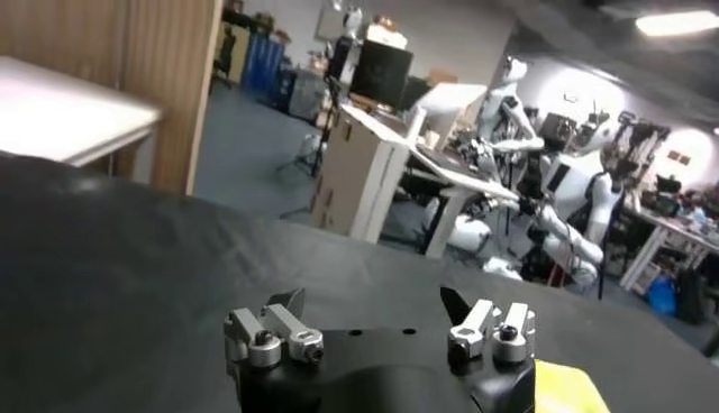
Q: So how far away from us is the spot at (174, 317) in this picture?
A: 0.346 m
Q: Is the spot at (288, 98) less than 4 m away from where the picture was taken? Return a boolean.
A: False
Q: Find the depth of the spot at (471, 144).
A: 2.764 m
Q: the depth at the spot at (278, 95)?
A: 6.500 m
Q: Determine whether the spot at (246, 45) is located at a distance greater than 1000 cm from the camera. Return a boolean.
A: False
